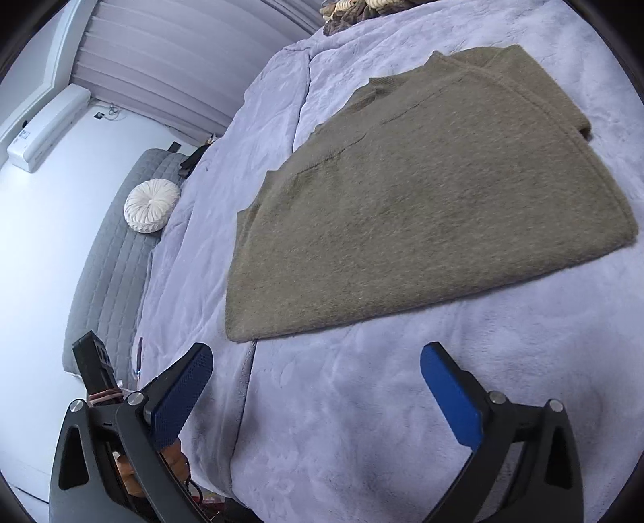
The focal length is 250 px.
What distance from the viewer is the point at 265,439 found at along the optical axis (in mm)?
197

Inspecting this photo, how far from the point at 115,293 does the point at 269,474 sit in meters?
1.316

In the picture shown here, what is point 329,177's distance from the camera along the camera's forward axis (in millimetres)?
254

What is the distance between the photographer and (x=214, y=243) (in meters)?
0.477

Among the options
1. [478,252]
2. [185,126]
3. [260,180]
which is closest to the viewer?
[478,252]

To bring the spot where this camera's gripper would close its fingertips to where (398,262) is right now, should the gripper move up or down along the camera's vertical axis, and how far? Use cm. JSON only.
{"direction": "up", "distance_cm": 4.5}

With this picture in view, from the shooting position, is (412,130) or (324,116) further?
(324,116)

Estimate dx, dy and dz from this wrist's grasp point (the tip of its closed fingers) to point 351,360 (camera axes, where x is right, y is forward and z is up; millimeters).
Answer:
(25, 44, -28)

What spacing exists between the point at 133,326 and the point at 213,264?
976 millimetres

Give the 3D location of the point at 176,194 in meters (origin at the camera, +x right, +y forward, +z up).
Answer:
(-0.823, 1.231, 0.469)

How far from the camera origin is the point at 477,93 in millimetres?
147

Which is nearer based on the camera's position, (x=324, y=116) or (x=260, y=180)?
(x=324, y=116)

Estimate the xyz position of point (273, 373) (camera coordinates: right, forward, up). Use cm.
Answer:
(-4.3, 23.1, -10.1)

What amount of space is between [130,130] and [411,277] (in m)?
2.469

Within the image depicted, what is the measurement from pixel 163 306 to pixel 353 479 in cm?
68.4

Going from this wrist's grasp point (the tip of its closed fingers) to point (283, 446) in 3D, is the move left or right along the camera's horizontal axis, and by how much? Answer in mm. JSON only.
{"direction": "left", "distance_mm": 30}

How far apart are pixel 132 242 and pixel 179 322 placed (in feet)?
3.323

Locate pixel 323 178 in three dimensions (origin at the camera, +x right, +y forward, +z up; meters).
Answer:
(0.007, 0.261, 0.107)

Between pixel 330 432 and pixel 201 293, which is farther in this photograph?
pixel 201 293

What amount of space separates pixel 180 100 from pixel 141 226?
126.2 cm

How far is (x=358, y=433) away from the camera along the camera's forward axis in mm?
140

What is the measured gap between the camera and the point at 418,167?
17.2 centimetres

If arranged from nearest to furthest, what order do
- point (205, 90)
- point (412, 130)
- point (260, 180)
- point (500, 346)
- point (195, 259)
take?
point (500, 346) < point (412, 130) < point (260, 180) < point (195, 259) < point (205, 90)

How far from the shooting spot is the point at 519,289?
10.4 cm

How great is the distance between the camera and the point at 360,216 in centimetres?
20.6

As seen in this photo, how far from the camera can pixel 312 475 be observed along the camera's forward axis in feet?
0.469

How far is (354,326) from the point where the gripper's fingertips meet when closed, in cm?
6.1
